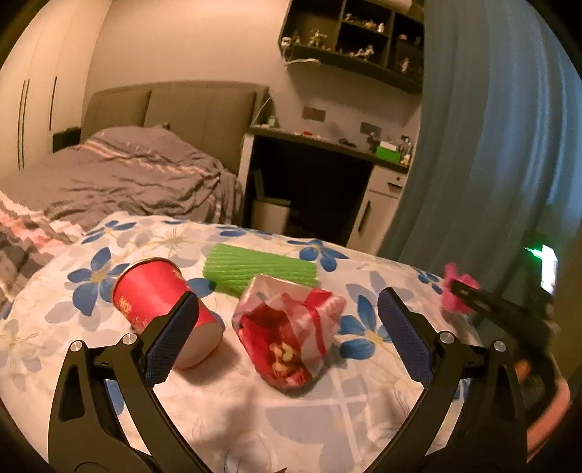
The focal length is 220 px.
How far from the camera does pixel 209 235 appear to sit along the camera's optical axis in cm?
32.5

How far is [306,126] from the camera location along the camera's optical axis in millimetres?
1519

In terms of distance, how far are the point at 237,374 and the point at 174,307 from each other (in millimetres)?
100

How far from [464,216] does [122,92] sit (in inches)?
94.81

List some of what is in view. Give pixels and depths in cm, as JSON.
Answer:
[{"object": "green ribbed roll", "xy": [258, 268], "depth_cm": 23.0}, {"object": "crumpled red-and-white snack wrapper", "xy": [291, 334], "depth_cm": 14.3}, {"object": "dark desk", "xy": [328, 146], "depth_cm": 110.7}, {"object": "floral-clothed table", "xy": [254, 410], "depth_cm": 12.0}, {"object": "grey cover", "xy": [126, 174], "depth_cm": 86.2}, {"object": "red paper cup", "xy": [159, 301], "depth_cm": 13.6}]

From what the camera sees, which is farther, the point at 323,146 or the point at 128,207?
the point at 323,146

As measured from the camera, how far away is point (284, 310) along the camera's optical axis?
146 millimetres

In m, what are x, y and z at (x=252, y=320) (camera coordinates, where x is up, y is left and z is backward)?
(-0.062, 0.025, -0.145)

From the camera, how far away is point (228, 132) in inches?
50.65

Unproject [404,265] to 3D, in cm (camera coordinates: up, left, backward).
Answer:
(-6.4, -22.1, -37.7)

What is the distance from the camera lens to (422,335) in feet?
0.216

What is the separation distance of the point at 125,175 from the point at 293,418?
1.166 m

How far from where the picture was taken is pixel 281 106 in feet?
4.755

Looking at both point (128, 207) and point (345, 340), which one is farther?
point (128, 207)

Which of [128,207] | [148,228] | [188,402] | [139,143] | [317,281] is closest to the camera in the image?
[188,402]

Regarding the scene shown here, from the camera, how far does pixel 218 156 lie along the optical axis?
131.8cm

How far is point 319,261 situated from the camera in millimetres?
318

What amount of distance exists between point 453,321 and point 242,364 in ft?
0.966
